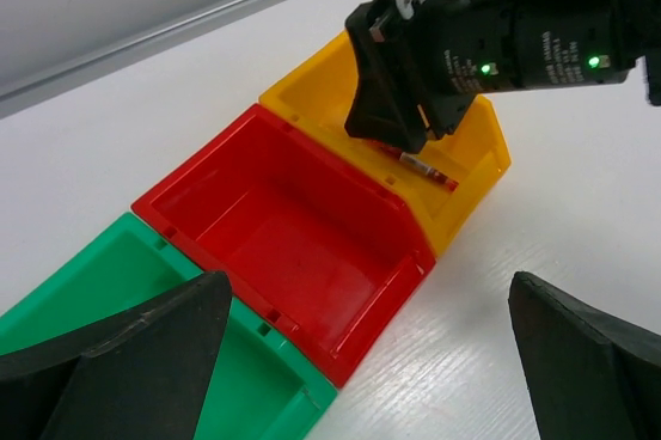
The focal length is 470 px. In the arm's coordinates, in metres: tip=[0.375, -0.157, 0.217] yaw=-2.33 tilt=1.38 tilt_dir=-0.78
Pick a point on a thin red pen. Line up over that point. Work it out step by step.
Thin red pen: at (418, 164)
Where the gripper would land: (353, 393)
Offset right in the picture ≈ 0.053 m
Offset up in the picture ≈ 0.192 m
Picture right, in the arm's axes = (cos(yaw), sin(yaw)) = (cos(-2.33), sin(-2.33)) = (-0.688, -0.725)
Picture up, in the arm's axes = (-sin(yaw), cos(yaw)) = (0.725, -0.688)
Move = offset right × picture right + offset up × picture up = 0.053 × (-0.688, -0.725) + 0.192 × (0.725, -0.688) = (0.103, -0.171) m
Goal = tip + move = (0.375, -0.157) + (0.103, -0.171) = (0.478, -0.328) m
Length of the move = √(0.103² + (-0.171)²) = 0.200 m
Already lined up (within 0.02 m)? 0.200 ≥ 0.02, so no
